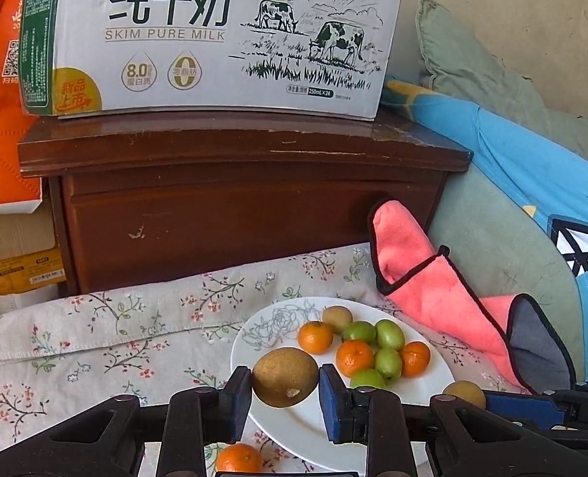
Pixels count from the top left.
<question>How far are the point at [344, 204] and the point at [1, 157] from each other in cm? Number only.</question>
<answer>37.3</answer>
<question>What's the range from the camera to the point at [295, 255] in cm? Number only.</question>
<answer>40.0</answer>
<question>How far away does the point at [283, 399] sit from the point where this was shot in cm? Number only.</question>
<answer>13.3</answer>
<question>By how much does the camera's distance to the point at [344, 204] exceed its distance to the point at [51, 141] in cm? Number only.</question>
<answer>17.9</answer>
